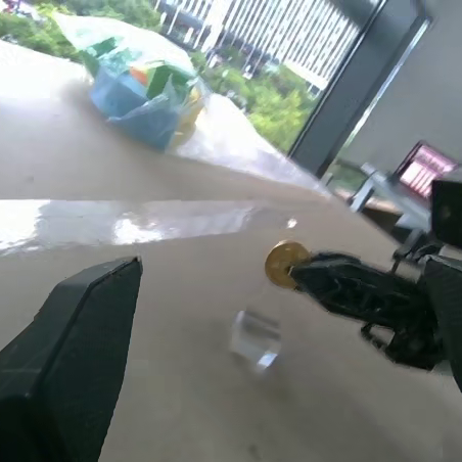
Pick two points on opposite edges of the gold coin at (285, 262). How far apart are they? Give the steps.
True size: about 3.0 cm
Edge pixels: (277, 286), (293, 241)
Size in pixels = sqrt((293 - 277)^2 + (286 - 241)^2) = 48 px
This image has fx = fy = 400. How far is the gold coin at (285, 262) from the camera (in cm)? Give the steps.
Distance = focal length * true size / size in pixels = 400 * 3.0 / 48 = 25.0 cm
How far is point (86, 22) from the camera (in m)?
0.51
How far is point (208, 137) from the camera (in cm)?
57.4
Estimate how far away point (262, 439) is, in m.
0.22
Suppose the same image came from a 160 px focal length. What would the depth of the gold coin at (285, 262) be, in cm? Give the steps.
Distance = focal length * true size / size in pixels = 160 * 3.0 / 48 = 10.0 cm
